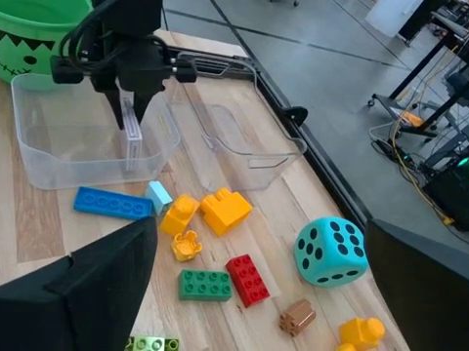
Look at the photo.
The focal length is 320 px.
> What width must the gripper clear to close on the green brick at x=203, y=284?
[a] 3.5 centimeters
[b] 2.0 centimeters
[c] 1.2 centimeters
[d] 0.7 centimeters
a
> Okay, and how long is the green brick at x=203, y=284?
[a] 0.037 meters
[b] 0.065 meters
b
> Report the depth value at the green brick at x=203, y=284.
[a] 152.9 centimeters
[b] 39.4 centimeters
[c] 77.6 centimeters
b
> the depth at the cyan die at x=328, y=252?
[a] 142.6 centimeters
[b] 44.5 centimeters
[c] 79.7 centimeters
b
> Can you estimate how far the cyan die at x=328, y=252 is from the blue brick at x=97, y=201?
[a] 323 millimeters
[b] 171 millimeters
a
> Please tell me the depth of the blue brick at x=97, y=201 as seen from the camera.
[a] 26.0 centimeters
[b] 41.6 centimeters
b
